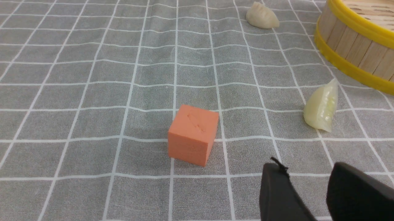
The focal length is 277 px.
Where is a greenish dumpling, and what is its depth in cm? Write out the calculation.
Location: (322, 111)
Endpoints: (308, 100), (336, 106)
Apparent size = sqrt((336 - 308)^2 + (106 - 100)^2) = 29 px
True size: about 2.9 cm
Distance = focal length * true size / apparent size = 277 * 2.9 / 29 = 27.7 cm
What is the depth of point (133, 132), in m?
0.26
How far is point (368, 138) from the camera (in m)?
0.28
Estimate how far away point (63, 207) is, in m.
0.20
